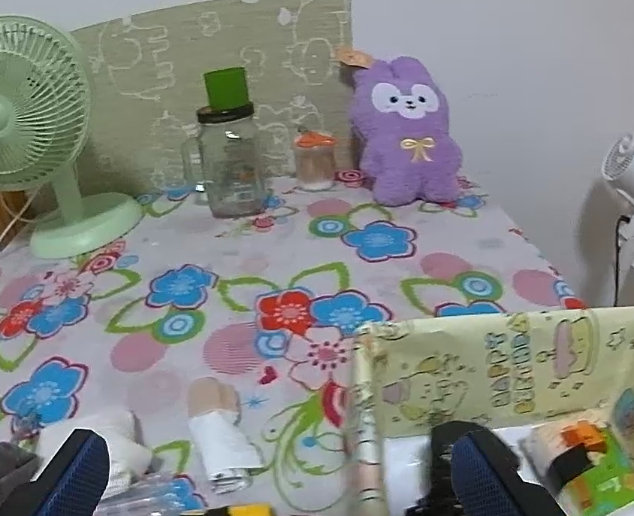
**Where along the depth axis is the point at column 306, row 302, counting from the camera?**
42.1 centimetres

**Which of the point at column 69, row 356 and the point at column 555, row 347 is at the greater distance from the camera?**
the point at column 69, row 356

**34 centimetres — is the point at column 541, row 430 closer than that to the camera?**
yes

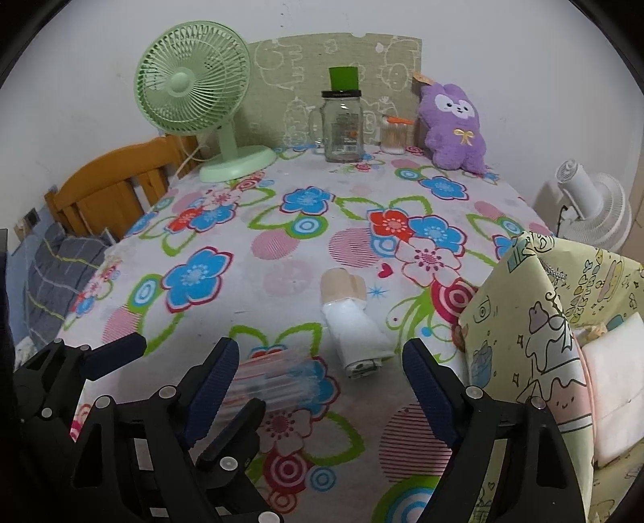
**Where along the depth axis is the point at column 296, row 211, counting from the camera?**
31.1 centimetres

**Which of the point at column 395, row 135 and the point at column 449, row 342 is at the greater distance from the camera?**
the point at column 395, row 135

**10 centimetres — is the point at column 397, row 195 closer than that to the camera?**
no

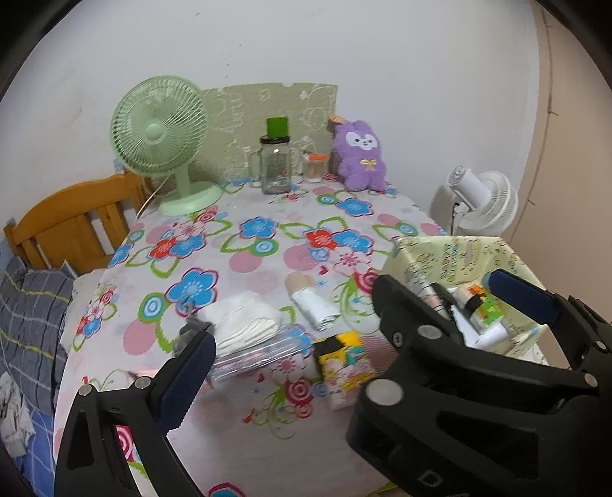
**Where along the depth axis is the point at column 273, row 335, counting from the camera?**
23.2 centimetres

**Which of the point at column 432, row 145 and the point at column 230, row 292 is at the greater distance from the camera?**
the point at column 432, row 145

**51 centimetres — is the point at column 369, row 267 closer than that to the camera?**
yes

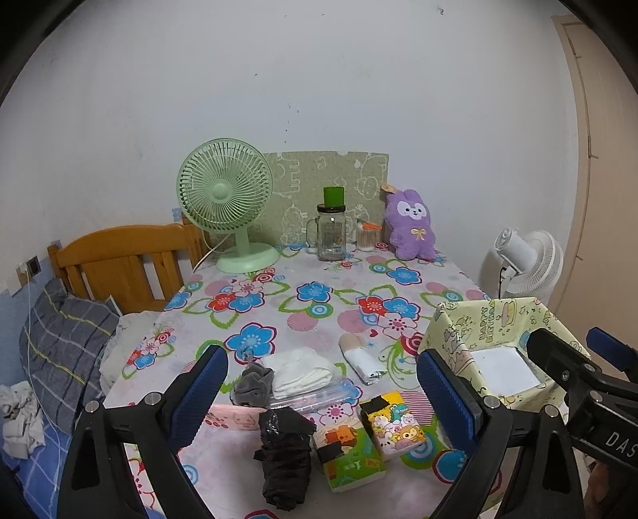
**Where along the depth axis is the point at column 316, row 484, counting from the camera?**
17.6 centimetres

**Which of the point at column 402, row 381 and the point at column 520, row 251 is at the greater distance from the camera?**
the point at column 520, row 251

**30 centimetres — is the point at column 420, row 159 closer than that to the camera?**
no

